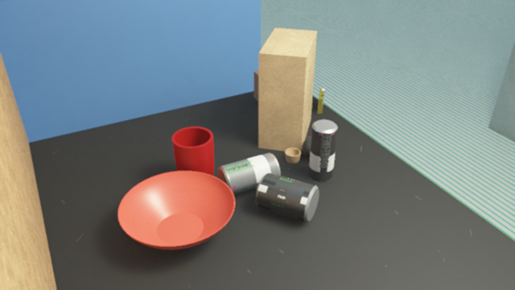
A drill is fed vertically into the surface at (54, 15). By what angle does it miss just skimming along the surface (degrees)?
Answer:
about 0°
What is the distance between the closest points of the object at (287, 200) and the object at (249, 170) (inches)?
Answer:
about 0.5 inches
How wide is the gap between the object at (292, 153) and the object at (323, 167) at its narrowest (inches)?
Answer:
about 1.8 inches
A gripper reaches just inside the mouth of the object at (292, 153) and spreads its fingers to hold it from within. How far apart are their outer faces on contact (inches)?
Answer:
about 1.3 inches
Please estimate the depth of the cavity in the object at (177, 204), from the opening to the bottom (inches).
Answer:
about 2.3 inches
